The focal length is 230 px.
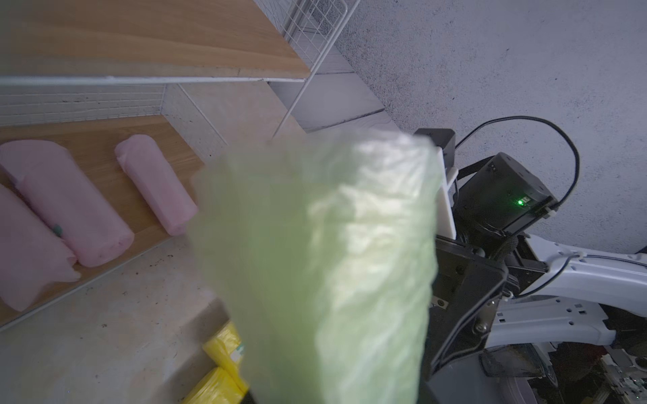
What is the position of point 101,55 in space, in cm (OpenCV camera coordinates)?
(-10.7, -7.0, 10.6)

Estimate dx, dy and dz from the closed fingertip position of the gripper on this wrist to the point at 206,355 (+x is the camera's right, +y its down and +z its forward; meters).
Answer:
(-0.154, 0.111, 0.182)

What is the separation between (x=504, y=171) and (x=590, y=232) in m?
0.57

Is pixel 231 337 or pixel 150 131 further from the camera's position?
pixel 150 131

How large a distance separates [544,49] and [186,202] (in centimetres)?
70.2

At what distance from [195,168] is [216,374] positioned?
0.28 m

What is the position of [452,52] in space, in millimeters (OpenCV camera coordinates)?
(276, -348, 520)

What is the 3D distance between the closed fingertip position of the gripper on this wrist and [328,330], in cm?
4.3

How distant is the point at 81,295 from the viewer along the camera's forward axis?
0.23 m

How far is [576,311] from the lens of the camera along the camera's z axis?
323mm

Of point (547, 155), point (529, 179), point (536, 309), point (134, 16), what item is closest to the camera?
point (134, 16)

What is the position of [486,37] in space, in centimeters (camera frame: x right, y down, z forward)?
(33.1, -35.6, 48.7)

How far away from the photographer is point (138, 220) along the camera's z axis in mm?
289

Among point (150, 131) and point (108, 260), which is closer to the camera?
point (108, 260)

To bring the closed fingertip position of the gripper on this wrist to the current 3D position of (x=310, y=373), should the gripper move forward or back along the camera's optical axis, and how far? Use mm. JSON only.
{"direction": "back", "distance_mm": 38}

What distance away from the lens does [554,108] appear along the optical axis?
478 millimetres

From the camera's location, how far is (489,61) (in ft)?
1.63

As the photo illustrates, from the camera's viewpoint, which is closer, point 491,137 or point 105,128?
point 105,128

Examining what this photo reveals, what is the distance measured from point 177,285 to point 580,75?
30.85 inches

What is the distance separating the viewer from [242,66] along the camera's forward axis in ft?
0.58

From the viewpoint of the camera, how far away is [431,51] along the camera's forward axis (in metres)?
0.54

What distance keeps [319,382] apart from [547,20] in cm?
69.0

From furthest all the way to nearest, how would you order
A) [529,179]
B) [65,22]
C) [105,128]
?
[105,128]
[529,179]
[65,22]

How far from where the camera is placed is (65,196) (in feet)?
0.73

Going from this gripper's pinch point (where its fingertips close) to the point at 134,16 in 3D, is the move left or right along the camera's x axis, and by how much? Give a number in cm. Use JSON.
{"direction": "left", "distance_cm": 11.2}

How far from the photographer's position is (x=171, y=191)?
29.4cm

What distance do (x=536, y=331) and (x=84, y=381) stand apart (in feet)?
1.80
